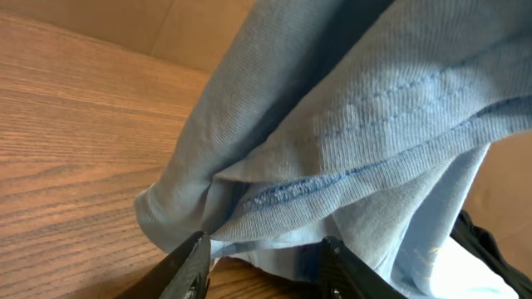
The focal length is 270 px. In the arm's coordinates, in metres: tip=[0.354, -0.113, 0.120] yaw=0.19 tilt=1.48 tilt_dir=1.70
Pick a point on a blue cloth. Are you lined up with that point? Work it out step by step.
Blue cloth: pixel (366, 91)
Where the gripper would land, going straight down: (264, 246)
Gap right in the picture ≈ -0.012 m (measured parallel to the ground, though from here the point appears right of the landing spot)
Gap up in the picture ≈ -0.003 m
Picture right, in the arm's axes = (cos(yaw), sin(yaw)) = (cos(0.19), sin(0.19)) = (0.982, 0.189)
Picture up, in the arm's axes = (-sin(yaw), cos(yaw)) = (-0.189, 0.982)
Move = gap right × picture right + gap up × picture up = -0.012 × (0.982, 0.189) + (-0.003) × (-0.189, 0.982) = (-0.011, -0.005) m
Target = tip + move = (0.354, -0.113) + (-0.011, -0.005) = (0.343, -0.118) m
Distance to move = √((-0.011)² + (-0.005)²) = 0.012 m
Lined up (within 0.02 m)? 0.012 < 0.02, so yes
